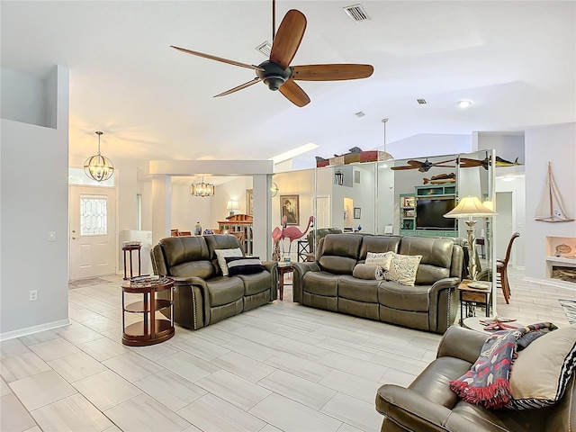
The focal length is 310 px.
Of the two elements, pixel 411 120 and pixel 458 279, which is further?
pixel 411 120

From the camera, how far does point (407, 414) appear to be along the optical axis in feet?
4.00

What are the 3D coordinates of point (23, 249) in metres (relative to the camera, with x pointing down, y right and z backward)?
(0.37, -2.91, -3.45)

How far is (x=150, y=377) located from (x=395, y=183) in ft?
15.4

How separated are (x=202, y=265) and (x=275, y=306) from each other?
122 cm

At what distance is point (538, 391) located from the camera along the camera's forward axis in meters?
1.18

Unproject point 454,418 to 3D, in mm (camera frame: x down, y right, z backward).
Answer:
(735, 601, -1133)

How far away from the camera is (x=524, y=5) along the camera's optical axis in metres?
2.80

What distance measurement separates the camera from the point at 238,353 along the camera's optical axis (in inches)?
117

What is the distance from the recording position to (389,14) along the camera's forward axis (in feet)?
10.1

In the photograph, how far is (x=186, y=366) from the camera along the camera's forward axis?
2.70 m

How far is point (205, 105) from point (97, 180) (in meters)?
2.42

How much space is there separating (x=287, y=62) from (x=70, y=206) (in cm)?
590

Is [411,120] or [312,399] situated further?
[411,120]

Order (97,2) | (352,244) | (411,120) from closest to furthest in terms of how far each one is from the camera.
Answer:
1. (97,2)
2. (352,244)
3. (411,120)

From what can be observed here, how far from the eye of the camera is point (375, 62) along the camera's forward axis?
13.4 ft

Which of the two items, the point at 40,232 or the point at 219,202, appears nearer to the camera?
the point at 40,232

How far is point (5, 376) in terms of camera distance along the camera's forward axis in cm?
253

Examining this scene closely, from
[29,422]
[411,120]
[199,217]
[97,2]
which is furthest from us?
[199,217]

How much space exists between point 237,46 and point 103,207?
199 inches

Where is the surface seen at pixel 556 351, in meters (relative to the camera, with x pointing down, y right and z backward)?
(0.53, 1.05, -1.22)

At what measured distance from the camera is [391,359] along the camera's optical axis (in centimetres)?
285

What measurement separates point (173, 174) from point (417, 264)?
510cm
